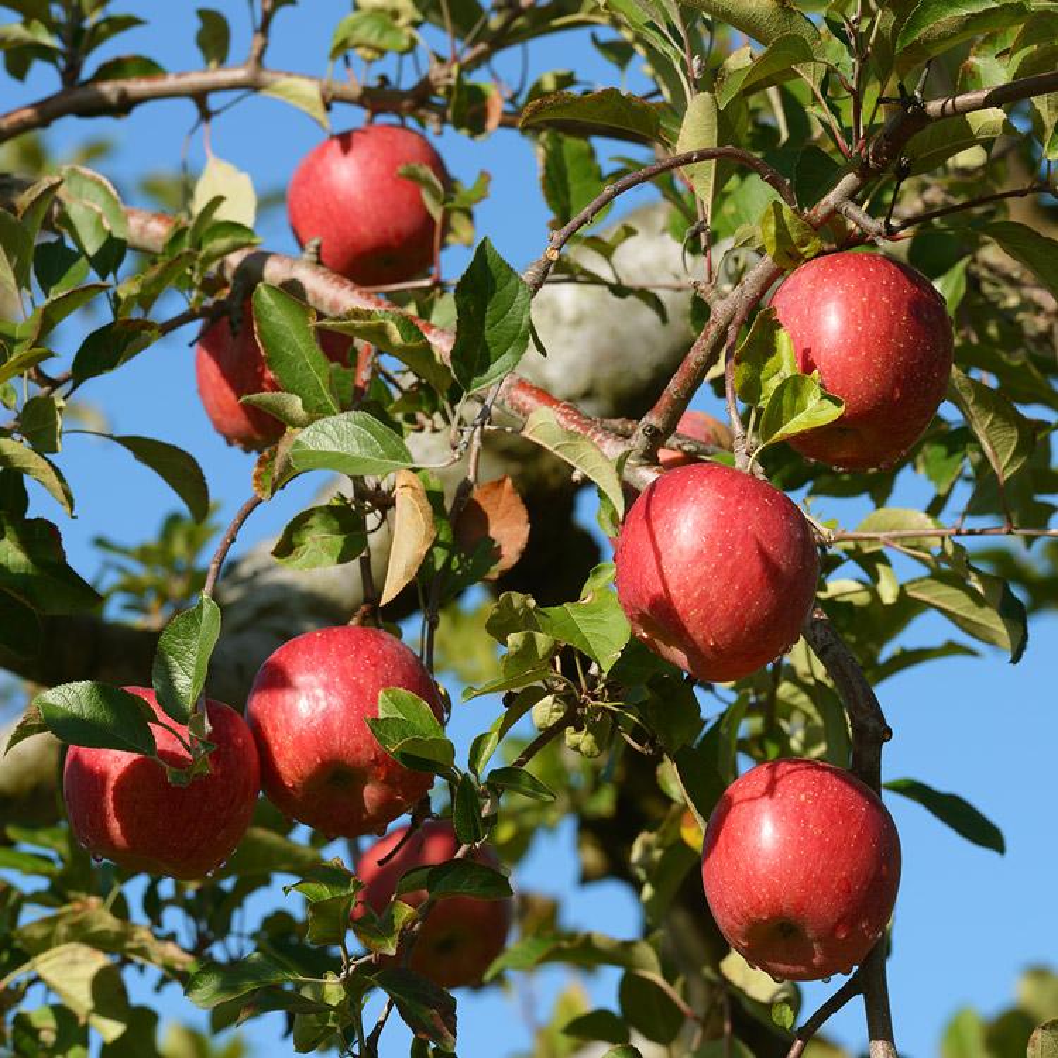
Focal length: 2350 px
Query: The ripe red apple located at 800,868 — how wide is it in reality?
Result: 76 millimetres.
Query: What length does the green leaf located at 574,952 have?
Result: 81 millimetres.
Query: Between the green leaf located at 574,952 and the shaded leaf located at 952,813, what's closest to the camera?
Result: The shaded leaf.
